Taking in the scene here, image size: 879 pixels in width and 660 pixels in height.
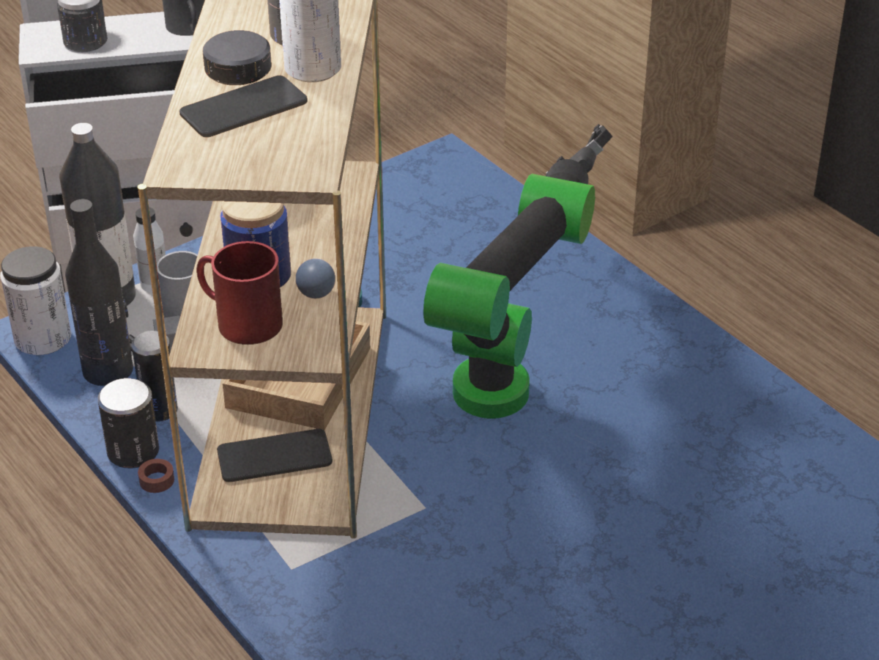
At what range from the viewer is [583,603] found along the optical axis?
2.24 m

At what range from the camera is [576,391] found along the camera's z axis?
8.387ft

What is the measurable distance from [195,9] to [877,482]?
165.9 cm

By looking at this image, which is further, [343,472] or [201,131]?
[343,472]

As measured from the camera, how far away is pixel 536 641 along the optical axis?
218.7 cm

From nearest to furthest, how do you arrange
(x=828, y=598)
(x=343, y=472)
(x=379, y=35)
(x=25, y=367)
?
(x=828, y=598) < (x=343, y=472) < (x=25, y=367) < (x=379, y=35)

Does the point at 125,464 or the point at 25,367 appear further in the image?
the point at 25,367

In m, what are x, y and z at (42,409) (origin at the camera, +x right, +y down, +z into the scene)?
(-0.589, 0.118, 2.560)

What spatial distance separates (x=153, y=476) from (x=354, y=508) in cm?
31.8

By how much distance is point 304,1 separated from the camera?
2.08 m

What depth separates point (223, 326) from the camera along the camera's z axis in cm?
219.0

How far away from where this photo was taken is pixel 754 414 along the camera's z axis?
8.256 ft

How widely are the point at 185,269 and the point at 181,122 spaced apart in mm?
603

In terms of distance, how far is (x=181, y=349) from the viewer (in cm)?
218.4

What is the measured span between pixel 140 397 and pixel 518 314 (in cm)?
53.9

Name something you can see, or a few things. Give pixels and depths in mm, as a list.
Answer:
- ball (315, 278): 2227 mm
- bottle (97, 303): 2472 mm

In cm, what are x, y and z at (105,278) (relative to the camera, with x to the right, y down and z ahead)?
(-47.5, -7.3, 245.7)

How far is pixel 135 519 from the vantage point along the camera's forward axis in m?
2.39
